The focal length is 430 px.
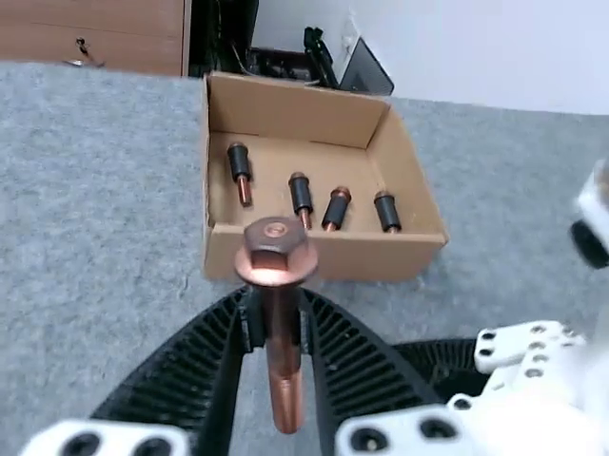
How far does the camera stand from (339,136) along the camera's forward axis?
0.448 meters

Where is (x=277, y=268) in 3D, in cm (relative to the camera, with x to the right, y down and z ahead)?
(-0.4, 1.2, 11.4)

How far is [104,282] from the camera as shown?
33.5 cm

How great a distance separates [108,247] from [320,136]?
22.9 centimetres

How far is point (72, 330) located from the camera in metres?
0.306

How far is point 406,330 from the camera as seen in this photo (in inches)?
13.91

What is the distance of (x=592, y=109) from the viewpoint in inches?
25.01

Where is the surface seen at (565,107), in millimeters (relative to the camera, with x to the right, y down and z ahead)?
(423, -178, 673)

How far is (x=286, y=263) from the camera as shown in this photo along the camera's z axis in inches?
4.46

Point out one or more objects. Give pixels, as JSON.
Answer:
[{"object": "copper bolt", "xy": [283, 380]}, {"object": "box", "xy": [324, 256]}]

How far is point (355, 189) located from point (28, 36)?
102.0 cm

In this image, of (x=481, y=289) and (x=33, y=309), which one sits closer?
(x=33, y=309)

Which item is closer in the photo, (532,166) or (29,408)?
(29,408)

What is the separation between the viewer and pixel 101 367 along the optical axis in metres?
0.292

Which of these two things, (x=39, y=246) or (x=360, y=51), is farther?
(x=360, y=51)

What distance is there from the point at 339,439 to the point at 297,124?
38.2 cm

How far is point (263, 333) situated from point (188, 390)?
1.45 inches

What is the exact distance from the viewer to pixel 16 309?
0.309 metres
